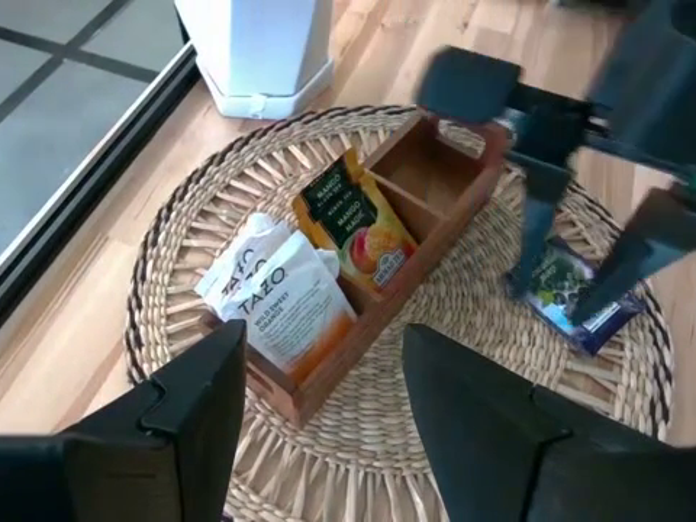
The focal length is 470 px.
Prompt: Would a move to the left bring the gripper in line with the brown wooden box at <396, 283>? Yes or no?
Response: no

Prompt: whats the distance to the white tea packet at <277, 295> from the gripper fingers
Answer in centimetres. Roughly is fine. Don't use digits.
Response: fifteen centimetres

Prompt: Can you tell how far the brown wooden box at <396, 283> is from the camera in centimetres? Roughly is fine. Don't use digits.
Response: twenty-nine centimetres

